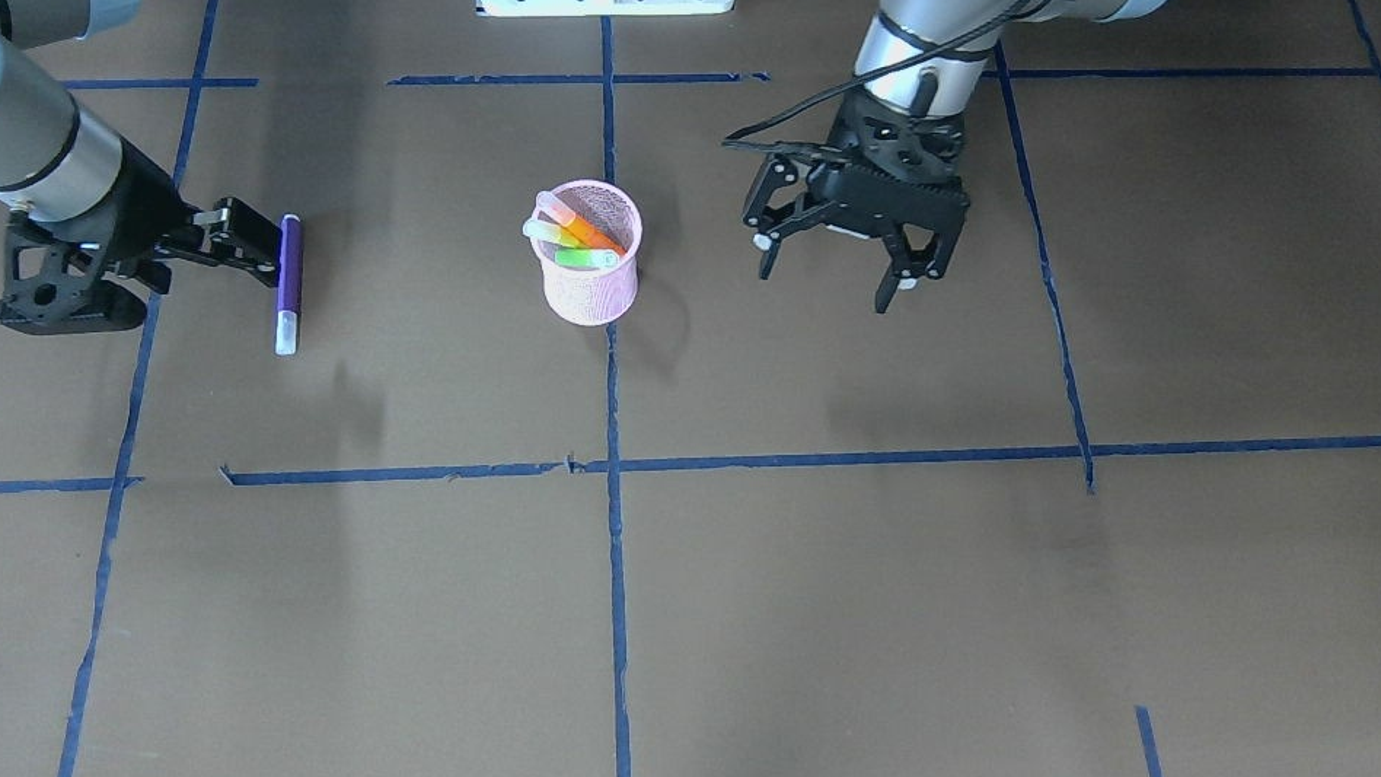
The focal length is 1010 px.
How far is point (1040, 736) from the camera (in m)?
0.759
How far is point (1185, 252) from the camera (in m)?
0.946
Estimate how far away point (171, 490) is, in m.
0.813
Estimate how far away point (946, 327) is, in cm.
90.3
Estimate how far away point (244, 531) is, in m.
0.800
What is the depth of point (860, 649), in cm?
78.5
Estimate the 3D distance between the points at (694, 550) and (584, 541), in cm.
8.8
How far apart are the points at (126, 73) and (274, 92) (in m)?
0.145
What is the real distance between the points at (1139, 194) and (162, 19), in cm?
97.6
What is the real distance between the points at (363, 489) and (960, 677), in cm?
49.7
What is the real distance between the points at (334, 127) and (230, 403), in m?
0.286
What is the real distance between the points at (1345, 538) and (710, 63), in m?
0.710
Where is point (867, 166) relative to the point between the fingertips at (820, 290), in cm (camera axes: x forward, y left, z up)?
-11.3, -1.4, 7.3
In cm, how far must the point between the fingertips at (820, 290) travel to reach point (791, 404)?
14.0
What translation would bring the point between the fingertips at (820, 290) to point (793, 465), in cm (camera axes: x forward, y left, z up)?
7.9, 1.2, -14.2
